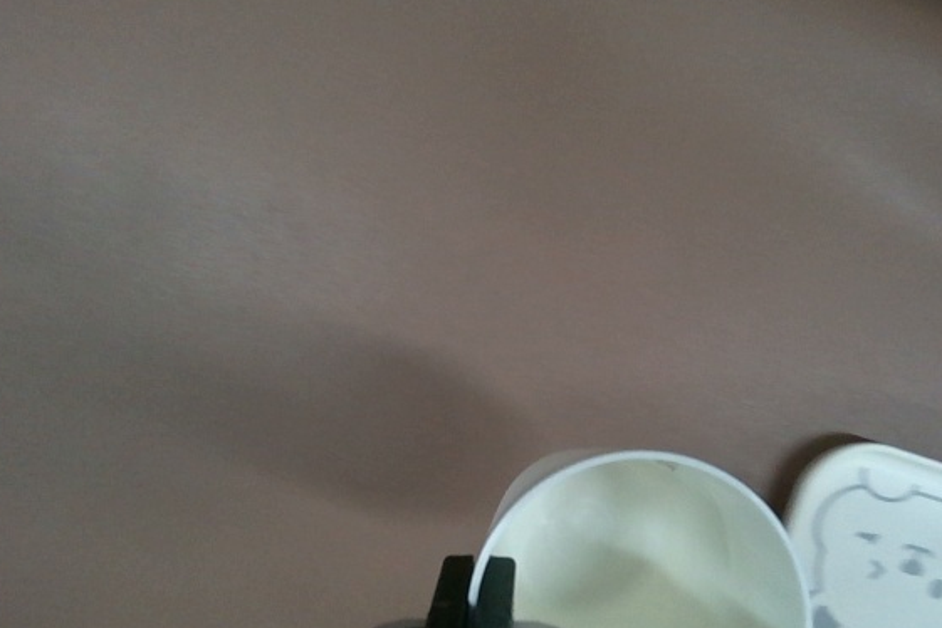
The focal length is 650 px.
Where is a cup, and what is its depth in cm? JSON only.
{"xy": [648, 549], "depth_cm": 20.8}
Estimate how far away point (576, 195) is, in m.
0.294
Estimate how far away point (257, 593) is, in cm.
30.2
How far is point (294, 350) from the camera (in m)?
0.296
